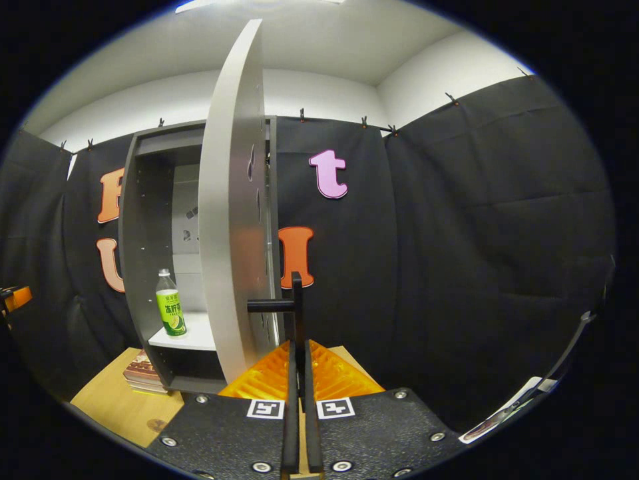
When the black door handle at (295, 307) and point (144, 309) are compared by distance to the camera, the closer is the black door handle at (295, 307).
For the bottle at (171, 313) versus point (307, 112), closer to the camera is the bottle at (171, 313).
Point (199, 94) lies at a distance from the bottle at (171, 313) of about 141.2 cm.
The camera sees point (407, 269) at a depth of 120.7 cm.
